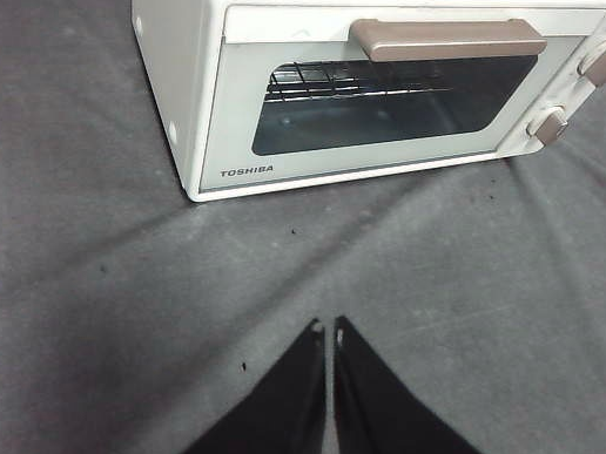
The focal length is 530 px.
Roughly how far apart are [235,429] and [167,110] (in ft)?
1.183

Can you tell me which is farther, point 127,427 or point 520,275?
point 520,275

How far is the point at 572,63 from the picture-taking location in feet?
1.375

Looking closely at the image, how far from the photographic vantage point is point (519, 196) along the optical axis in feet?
1.755

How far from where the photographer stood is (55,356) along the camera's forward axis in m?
0.345

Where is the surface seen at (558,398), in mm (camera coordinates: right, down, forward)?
(201, 135, 418)

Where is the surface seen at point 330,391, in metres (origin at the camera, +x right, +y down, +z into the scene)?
(0.006, 0.033, 0.109)

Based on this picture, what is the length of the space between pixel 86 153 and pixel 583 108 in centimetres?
57.9

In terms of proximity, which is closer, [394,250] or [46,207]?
[46,207]

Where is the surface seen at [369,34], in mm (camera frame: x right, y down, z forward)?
(37, -107, 291)

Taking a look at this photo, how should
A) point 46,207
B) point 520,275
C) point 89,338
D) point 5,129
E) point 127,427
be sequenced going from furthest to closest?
point 520,275 → point 5,129 → point 46,207 → point 89,338 → point 127,427

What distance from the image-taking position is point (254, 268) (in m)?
0.414

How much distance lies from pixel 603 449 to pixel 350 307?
219 mm

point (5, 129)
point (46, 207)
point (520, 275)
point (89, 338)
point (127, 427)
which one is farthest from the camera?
point (520, 275)

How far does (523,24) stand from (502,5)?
2.3 centimetres

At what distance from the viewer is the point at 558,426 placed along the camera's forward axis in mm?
405

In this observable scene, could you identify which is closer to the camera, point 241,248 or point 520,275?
point 241,248

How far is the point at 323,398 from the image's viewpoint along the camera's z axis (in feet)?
0.361

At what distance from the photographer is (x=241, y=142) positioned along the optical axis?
0.364 metres

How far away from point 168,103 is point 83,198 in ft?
0.316

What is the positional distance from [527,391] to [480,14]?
28.4 cm

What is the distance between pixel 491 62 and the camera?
410 mm

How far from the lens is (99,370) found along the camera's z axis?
13.63 inches
